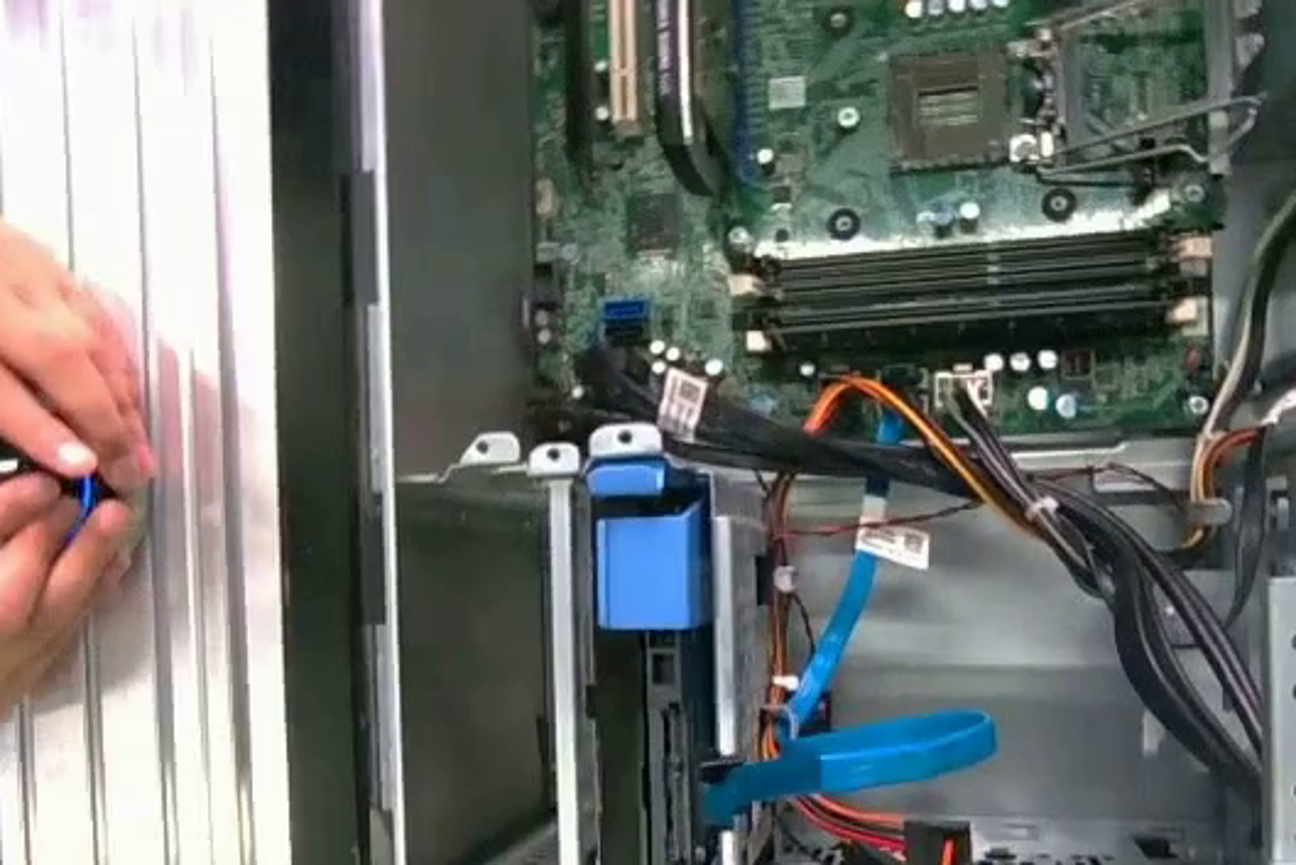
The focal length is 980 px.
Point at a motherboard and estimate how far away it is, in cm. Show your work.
Pixel: (934, 185)
Opposite edges: (535, 208), (1223, 208)
Size in pixels = 1223 - 535 = 688 px
True size ≈ 25.1 cm
Depth = focal length · true size / size in pixels = 980 · 25.1 / 688 = 35.8 cm
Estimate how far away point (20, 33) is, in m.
0.46
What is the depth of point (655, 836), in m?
0.23
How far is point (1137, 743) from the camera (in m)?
0.35
